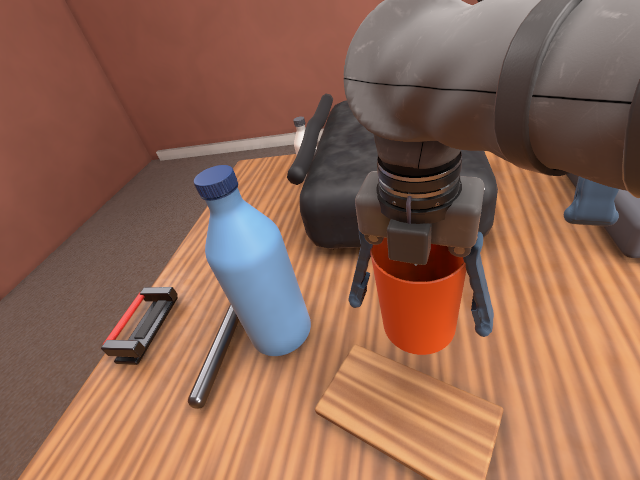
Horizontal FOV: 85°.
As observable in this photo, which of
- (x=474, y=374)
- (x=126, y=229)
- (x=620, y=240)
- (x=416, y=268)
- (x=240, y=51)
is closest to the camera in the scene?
(x=416, y=268)

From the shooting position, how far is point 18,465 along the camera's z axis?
130.1 cm

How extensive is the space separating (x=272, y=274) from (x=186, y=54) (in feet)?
9.512

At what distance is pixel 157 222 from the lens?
2492mm

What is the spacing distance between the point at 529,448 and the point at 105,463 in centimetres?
57.4

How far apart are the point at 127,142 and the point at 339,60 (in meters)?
2.019

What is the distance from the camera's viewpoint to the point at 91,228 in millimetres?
2621

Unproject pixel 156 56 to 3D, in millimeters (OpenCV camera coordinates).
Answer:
(-1307, -1467, 2808)

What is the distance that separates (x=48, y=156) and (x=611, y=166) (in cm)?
313.9

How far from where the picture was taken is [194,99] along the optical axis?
2.991 meters

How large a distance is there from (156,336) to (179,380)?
0.128 metres

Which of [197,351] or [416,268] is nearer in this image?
[416,268]

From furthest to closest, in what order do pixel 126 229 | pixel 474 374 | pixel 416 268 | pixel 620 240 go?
pixel 126 229 > pixel 620 240 > pixel 474 374 > pixel 416 268

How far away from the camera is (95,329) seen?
5.832 ft

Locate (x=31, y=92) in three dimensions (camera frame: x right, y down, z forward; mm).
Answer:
(-1951, -998, 2375)

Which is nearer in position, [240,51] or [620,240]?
[620,240]

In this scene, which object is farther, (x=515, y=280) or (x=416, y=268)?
(x=515, y=280)

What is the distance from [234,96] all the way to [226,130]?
0.328 m

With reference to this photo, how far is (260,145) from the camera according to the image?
313.0 cm

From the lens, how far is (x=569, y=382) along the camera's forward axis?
469mm

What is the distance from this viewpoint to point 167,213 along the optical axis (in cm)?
256.5

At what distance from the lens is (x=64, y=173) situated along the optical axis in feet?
8.453

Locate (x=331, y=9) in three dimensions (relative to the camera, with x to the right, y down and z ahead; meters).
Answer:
(0.079, -1.582, 2.411)
